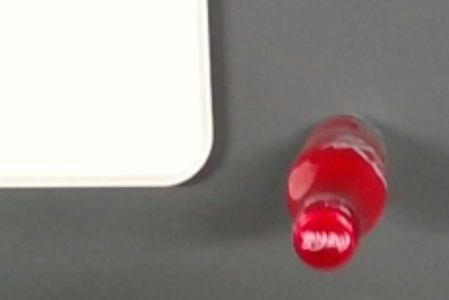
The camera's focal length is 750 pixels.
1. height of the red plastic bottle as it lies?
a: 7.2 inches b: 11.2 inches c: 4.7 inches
a
